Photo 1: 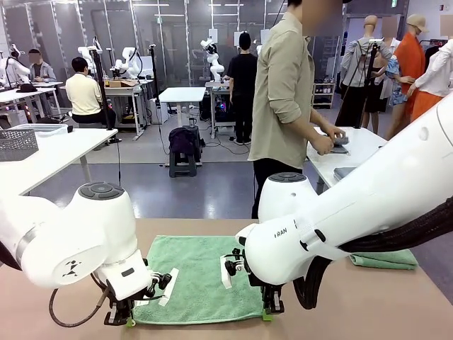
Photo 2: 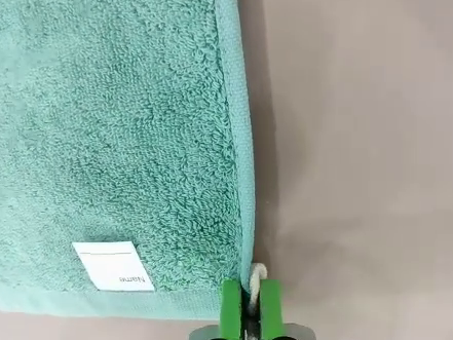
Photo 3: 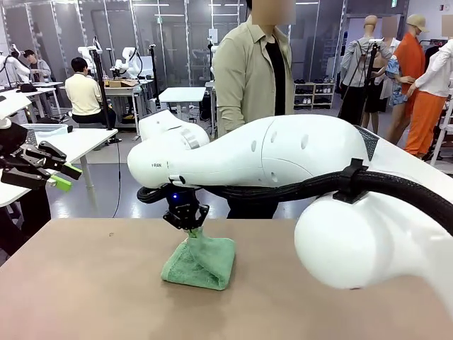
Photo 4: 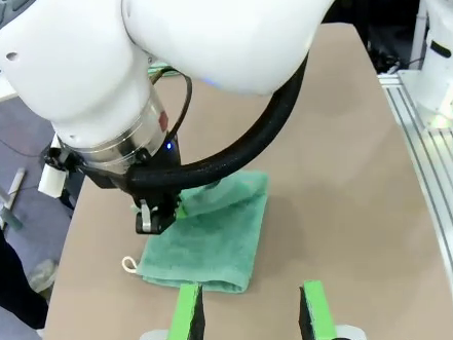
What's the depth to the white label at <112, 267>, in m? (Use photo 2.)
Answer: The distance between the lens and the white label at <112, 267> is 0.160 meters.
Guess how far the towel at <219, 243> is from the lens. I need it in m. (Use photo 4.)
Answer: Along the camera's viewing axis, the towel at <219, 243> is 0.523 meters out.
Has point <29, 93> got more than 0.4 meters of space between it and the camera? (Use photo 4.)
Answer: no
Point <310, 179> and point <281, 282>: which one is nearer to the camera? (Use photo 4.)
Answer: Of point <310, 179> and point <281, 282>, the one in front from the camera's view is point <281, 282>.
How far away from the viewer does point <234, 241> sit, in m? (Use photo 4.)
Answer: The camera is separated from point <234, 241> by 0.518 meters.
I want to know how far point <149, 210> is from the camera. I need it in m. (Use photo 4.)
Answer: Point <149, 210> lies at roughly 0.373 meters from the camera.
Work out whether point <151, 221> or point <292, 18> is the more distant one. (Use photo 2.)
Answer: Of point <151, 221> and point <292, 18>, the one sitting further away is point <151, 221>.
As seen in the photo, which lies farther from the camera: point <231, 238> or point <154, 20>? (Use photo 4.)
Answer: Of point <231, 238> and point <154, 20>, the one sitting further away is point <231, 238>.
